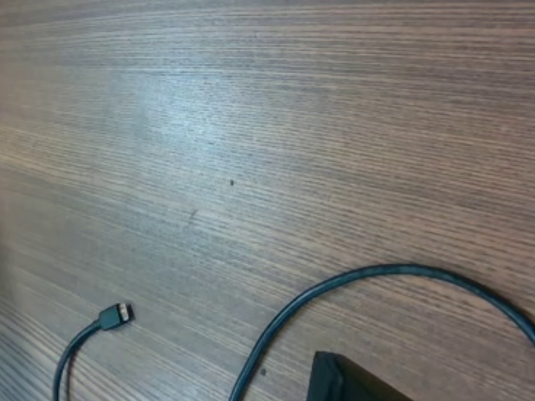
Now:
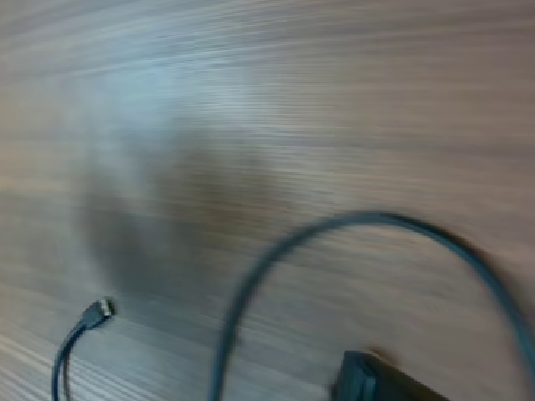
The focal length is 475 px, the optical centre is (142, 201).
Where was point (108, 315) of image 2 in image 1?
[126, 320]
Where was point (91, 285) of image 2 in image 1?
[111, 285]
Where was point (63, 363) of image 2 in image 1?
[69, 360]
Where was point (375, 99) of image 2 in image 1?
[451, 150]
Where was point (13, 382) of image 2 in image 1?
[12, 369]
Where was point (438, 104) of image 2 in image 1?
[519, 166]
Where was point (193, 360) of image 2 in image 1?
[208, 381]
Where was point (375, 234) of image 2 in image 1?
[428, 287]
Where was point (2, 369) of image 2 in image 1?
[2, 353]
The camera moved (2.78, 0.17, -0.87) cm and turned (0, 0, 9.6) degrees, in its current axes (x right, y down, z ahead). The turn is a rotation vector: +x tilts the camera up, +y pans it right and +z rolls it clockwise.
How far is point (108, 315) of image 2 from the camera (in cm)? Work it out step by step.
Match in image 1: (126, 320)
Lens distortion: small
With the camera's turn undone = (126, 320) rotated by (0, 0, -9.6) degrees = (146, 321)
Disparity in x = 146 - 108 = 38 px
Pixels from centre = 146 - 142 = 4 px
Depth = (focal length × move right - pixels from centre × move ahead) / disparity = (475 × 2.78 - 4 × (-0.87)) / 38 = (1320.5 - (-3.48)) / 38 = 1323.98 / 38 = 34.8 cm
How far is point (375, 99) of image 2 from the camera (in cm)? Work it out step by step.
Match in image 1: (451, 150)
Lens distortion: small
With the camera's turn undone = (451, 150) rotated by (0, 0, -9.6) degrees = (438, 99)
Disparity in x = 438 - 375 = 63 px
Pixels from centre = 438 - 142 = 296 px
Depth = (focal length × move right - pixels from centre × move ahead) / disparity = (475 × 2.78 - 296 × (-0.87)) / 63 = (1320.5 - (-257.52)) / 63 = 1578.02 / 63 = 25.0 cm
